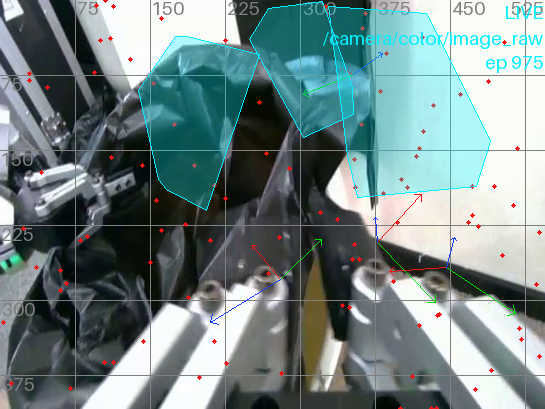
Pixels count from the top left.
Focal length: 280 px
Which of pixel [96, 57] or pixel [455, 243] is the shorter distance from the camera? pixel [455, 243]
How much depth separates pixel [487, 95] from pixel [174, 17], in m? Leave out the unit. 0.203
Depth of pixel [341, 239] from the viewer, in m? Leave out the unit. 0.100
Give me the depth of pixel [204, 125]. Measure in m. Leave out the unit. 0.224
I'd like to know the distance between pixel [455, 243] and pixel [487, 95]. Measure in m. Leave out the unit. 0.219
